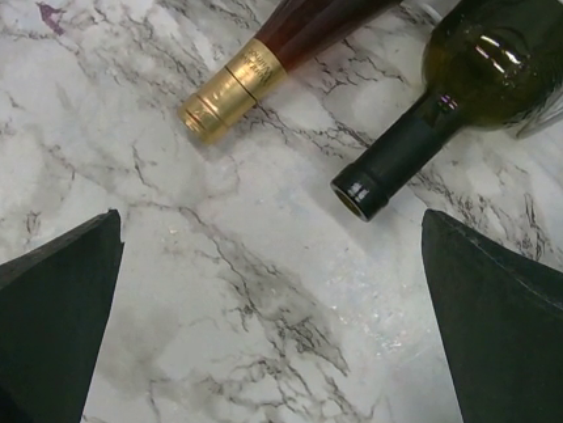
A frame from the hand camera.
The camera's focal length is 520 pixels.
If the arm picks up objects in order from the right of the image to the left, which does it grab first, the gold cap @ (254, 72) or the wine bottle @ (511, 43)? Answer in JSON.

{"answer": "the wine bottle"}

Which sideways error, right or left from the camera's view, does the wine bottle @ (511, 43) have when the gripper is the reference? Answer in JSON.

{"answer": "right"}

